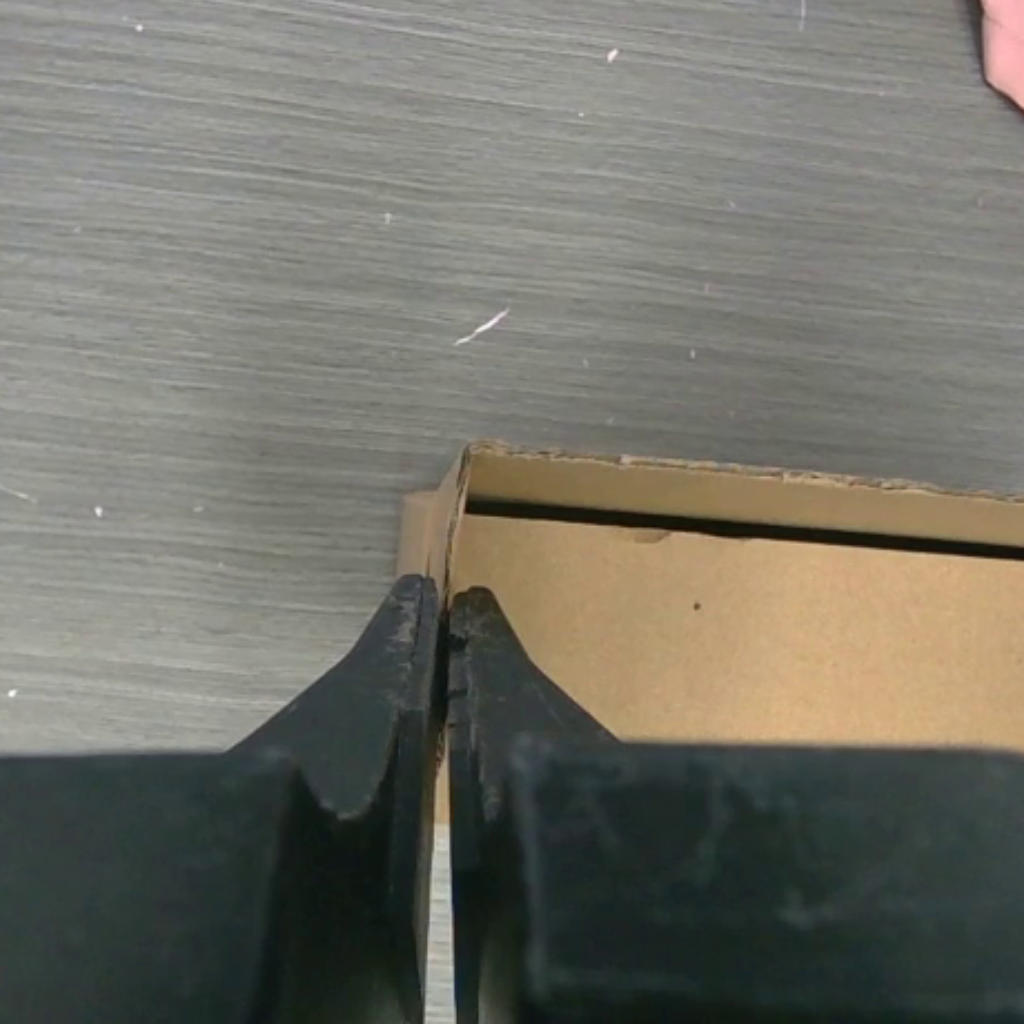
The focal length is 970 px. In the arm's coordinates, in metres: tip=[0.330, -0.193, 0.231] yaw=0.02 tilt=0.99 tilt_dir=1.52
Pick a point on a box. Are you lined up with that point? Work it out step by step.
Box: at (746, 602)
Where the gripper would land, going straight down: (382, 606)
Gap right in the image ~ 0.063 m
Gap up in the image ~ 0.001 m
Image right, in the arm's axes = (cos(yaw), sin(yaw)) = (cos(0.02), sin(0.02)) = (1.000, 0.020)
Image up, in the arm's axes = (-sin(yaw), cos(yaw)) = (-0.020, 1.000)
Move = gap right * image right + gap up * image up = 0.063 * (1.000, 0.020) + 0.001 * (-0.020, 1.000) = (0.063, 0.002) m
Goal = tip + move = (0.330, -0.193) + (0.063, 0.002) = (0.393, -0.191) m
Length of the move = sqrt(0.063**2 + 0.002**2) = 0.063 m
Lined up (within 0.02 m)? 0.063 >= 0.02, so no
